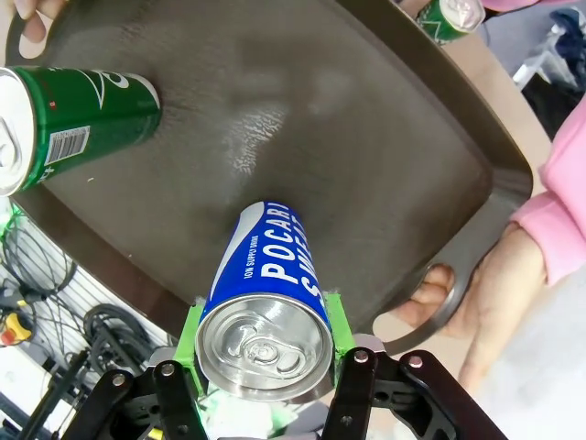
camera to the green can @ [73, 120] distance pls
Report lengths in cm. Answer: around 11.0 centimetres
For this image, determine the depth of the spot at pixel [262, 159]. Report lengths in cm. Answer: around 22.7 centimetres
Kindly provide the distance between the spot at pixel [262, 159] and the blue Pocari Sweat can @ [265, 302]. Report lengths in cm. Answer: around 13.7 centimetres
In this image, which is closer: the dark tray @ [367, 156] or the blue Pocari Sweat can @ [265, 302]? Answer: the blue Pocari Sweat can
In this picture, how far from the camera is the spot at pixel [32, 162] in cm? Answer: around 9.4 centimetres
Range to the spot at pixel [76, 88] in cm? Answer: around 11.1 centimetres
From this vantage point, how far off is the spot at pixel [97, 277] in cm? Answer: around 22.1 centimetres
